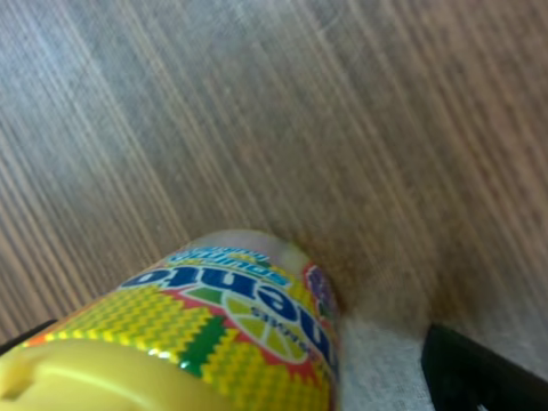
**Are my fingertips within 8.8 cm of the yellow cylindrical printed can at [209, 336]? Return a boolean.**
True

